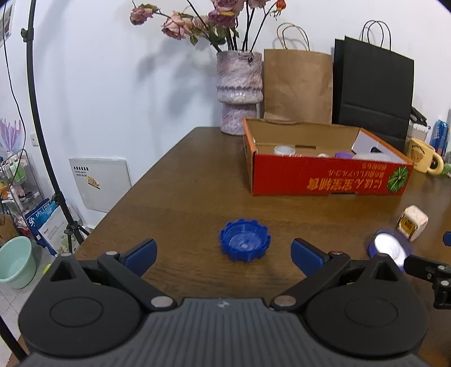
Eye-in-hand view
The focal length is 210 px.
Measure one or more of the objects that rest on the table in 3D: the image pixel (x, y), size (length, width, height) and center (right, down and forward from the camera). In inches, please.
1. blue plastic gear: [241, 239], [2.1, 1.9, 0.9], [0.8, 2.6, 8.7] in

